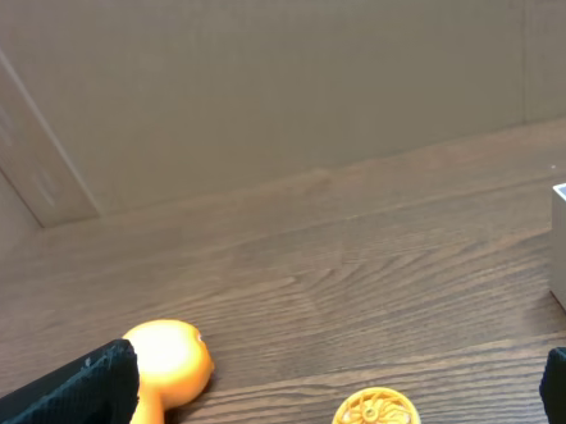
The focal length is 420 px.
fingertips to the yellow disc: 165 millimetres
